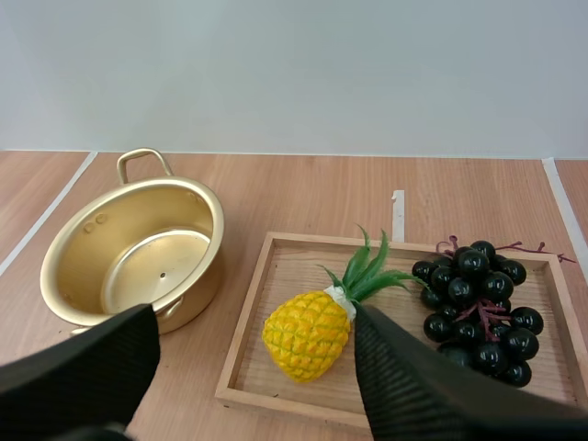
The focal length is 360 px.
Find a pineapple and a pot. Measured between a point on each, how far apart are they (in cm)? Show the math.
Pineapple: at (305, 335), depth ≈ 24.4 cm
Pot: at (141, 243), depth ≈ 39.9 cm
Difference across the image ≈ 18.9 cm
Depth difference = 39.9 - 24.4 = 15.5 cm
Distance = √(difference across the image² + depth difference²) = √(18.9² + 15.5²) = 24.4 cm
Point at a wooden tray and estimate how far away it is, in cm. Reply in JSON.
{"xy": [252, 381], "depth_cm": 28.5}
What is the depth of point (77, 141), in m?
0.535
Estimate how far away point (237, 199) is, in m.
0.434
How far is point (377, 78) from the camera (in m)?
0.371
